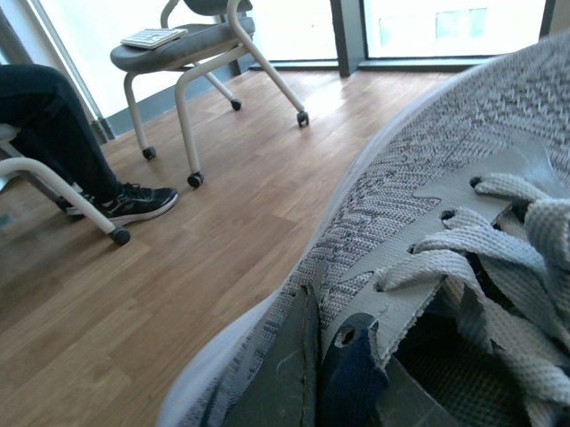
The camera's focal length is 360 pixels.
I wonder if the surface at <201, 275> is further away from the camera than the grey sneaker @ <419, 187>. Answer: Yes.
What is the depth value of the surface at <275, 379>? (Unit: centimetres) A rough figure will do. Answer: 6 cm or so.
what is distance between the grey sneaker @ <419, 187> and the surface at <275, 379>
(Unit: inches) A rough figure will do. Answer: approx 3 in
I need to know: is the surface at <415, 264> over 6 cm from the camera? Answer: Yes.
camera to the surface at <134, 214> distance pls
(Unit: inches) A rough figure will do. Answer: 47 in or so.
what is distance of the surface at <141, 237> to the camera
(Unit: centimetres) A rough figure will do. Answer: Roughly 114 cm from the viewpoint.
